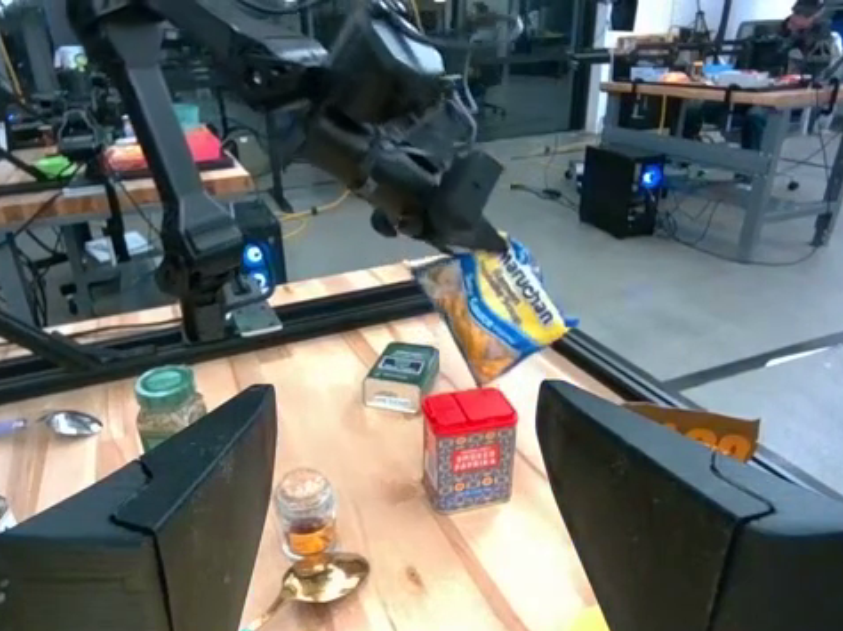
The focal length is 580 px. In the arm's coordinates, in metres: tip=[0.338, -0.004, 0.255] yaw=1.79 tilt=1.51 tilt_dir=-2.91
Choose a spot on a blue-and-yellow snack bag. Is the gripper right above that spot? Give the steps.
Blue-and-yellow snack bag: at (502, 310)
Where the gripper would land: below the picture
Error right in the picture ≈ 0.092 m
Error up in the picture ≈ 0.366 m
Picture right, in the arm's axes = (cos(yaw), sin(yaw)) = (cos(1.79), sin(1.79)) = (-0.217, 0.976)
Picture up, in the arm's axes = (-sin(yaw), cos(yaw)) = (-0.976, -0.217)
Move = error right · picture right + error up · picture up = 0.092 · (-0.217, 0.976) + 0.366 · (-0.976, -0.217) = (-0.377, 0.010) m
Goal = tip + move = (0.338, -0.004) + (-0.377, 0.010) = (-0.039, 0.006) m
Distance to move = √((-0.377)² + 0.010²) = 0.377 m
Lined up (within 0.02 m)? 0.377 ≥ 0.02, so no
